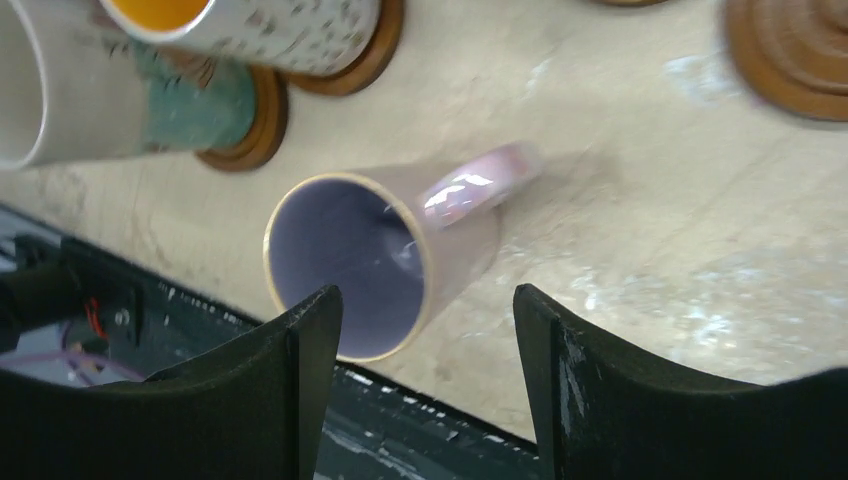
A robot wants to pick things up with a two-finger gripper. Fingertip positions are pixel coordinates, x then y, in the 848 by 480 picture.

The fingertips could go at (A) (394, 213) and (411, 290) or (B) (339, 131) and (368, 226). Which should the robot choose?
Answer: B

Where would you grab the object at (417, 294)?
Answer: [[390, 155], [422, 343]]

